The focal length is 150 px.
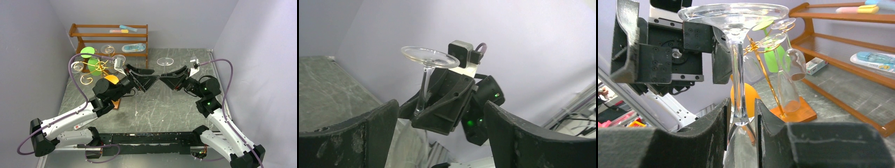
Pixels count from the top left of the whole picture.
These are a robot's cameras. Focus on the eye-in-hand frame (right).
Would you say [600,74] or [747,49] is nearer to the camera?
[747,49]

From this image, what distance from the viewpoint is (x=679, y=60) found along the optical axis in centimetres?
21.9

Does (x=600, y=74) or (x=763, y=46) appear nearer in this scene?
(x=763, y=46)

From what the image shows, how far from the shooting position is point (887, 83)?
362 millimetres

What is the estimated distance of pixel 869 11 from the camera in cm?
38.0

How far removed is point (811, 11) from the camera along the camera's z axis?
62.9 cm

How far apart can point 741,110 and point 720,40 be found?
12.0 cm

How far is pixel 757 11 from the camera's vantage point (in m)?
0.109

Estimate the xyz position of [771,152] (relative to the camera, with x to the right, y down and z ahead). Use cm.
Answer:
(0.8, 2.4, 5.3)

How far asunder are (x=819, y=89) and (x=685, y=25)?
1.881 feet

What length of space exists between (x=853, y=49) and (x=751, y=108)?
41.2cm

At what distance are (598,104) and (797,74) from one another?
3.357 feet

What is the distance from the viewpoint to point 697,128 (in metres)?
0.075

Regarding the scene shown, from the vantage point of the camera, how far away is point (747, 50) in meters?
0.453

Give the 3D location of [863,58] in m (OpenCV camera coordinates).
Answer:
(0.343, -0.073, 0.452)

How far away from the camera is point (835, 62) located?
0.502 m

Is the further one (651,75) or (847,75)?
(847,75)

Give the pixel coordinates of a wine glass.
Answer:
(741, 115)
